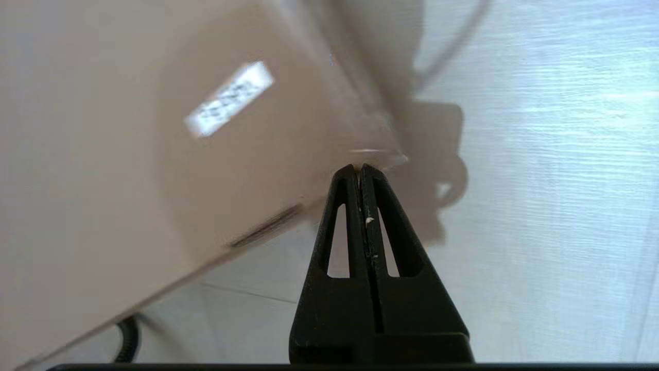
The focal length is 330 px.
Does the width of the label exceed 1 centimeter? yes
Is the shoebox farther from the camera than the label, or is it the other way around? the shoebox
